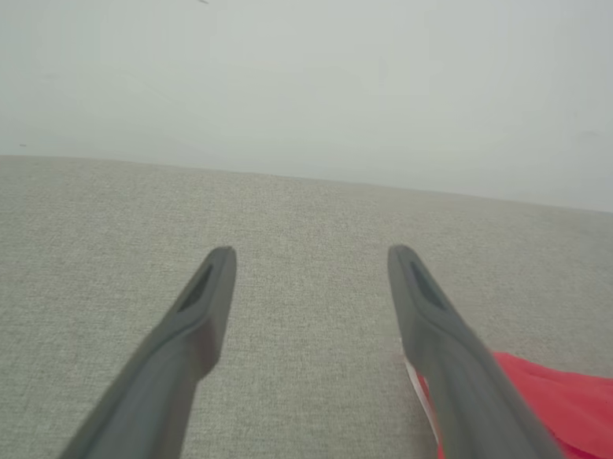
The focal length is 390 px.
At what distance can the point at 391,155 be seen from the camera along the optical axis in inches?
25.06

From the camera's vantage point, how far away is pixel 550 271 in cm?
34.9

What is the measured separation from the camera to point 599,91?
0.59 metres

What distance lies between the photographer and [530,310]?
0.30m

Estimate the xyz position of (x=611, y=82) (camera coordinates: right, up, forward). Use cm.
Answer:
(48.7, 23.6, 58.4)

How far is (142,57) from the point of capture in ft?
1.78

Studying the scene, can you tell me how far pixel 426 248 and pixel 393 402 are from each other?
16.7 cm

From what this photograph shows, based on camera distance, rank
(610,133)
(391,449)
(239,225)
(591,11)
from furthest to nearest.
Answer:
(610,133) → (591,11) → (239,225) → (391,449)

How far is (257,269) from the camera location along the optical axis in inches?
11.80

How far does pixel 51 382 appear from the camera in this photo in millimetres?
208

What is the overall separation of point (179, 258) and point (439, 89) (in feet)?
1.56

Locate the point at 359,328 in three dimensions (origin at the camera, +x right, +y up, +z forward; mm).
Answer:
(36, -67, 262)

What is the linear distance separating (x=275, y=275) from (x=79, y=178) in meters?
0.25

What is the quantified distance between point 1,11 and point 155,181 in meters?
0.35

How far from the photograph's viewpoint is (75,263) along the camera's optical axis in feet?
0.94

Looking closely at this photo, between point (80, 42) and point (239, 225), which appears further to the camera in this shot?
point (80, 42)

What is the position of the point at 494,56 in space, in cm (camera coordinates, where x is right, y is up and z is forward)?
(28.0, 25.9, 56.0)

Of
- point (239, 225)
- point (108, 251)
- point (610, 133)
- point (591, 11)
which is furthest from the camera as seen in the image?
point (610, 133)

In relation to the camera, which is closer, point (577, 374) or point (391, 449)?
point (391, 449)

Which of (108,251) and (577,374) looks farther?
(108,251)

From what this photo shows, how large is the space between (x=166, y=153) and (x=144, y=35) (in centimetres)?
16.9

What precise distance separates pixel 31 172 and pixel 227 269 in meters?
0.42

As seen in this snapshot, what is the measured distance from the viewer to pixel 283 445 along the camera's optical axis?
194mm
